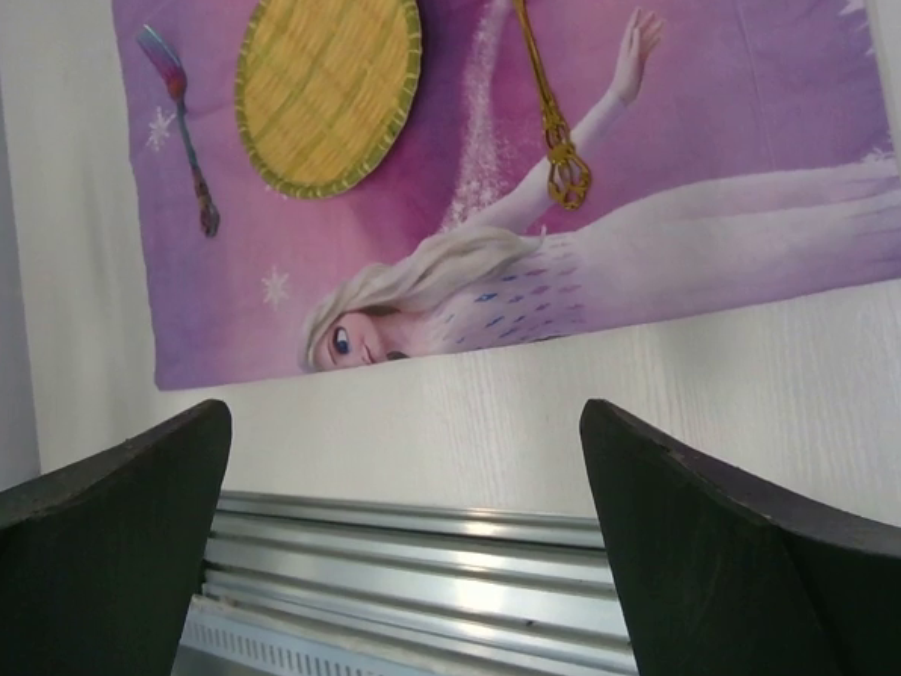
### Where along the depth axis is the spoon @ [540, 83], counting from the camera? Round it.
Roughly 0.35 m

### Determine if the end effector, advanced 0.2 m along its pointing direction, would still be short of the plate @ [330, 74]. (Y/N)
Y

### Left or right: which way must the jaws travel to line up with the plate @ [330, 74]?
Left

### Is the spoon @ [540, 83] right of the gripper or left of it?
Right

